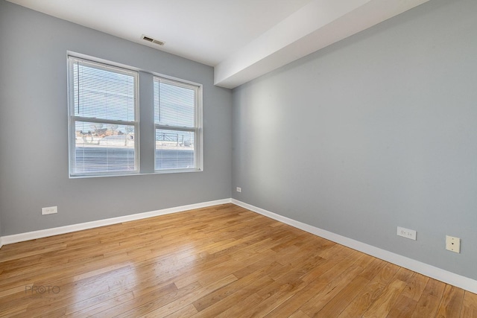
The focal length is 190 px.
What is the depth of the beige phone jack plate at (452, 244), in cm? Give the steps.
Endpoints: (453, 236), (453, 252)
Actual size ~ 13.7 cm
Size in the image = 252 - 236 = 16 px
Depth = focal length * actual size / size in the image = 190 * 13.7 / 16 = 162.7 cm
